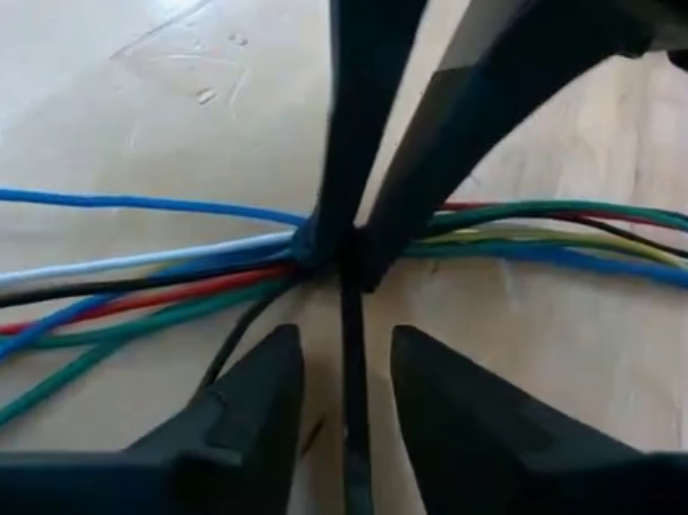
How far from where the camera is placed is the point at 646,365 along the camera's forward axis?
140 millimetres

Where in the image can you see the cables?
(81, 288)

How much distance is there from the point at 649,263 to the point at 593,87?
93mm

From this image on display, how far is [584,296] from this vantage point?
0.15 meters

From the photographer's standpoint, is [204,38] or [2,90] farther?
[204,38]

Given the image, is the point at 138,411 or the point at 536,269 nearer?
the point at 138,411

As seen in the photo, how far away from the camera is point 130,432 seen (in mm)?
87

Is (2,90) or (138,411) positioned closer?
(138,411)

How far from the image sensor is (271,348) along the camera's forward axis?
0.09 metres

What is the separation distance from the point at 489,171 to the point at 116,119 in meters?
0.11

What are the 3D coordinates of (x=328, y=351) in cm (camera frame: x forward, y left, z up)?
(10.8, 0.4, -2.0)

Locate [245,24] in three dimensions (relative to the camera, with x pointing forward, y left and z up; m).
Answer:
(0.169, 0.033, 0.078)

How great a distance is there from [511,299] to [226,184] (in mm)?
80

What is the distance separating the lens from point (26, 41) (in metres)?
0.13

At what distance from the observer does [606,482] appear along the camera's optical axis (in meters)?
0.04

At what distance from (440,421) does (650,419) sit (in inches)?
3.13

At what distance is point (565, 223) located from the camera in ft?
0.54

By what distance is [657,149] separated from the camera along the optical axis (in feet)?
0.68
